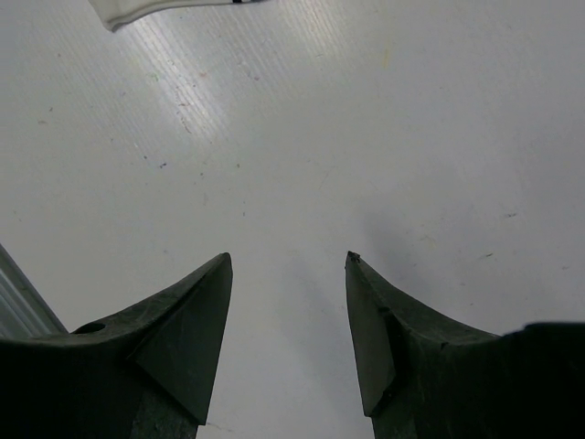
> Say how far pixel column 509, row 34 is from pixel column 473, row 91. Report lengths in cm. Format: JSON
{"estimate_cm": 4.2}
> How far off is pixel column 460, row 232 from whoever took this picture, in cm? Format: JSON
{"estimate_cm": 28.2}
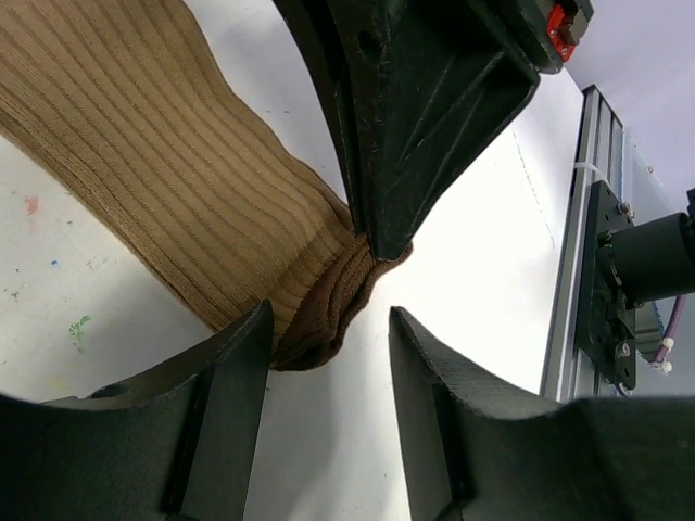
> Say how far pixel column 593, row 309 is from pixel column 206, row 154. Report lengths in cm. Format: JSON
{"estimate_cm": 28.8}
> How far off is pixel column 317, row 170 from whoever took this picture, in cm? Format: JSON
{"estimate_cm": 20.0}
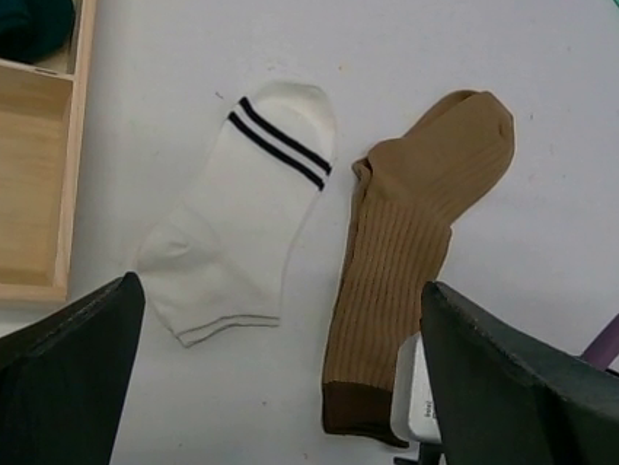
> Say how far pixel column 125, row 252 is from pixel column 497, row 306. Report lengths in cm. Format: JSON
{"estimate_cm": 29.7}
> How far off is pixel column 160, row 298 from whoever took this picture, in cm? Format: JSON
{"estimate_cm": 32.9}
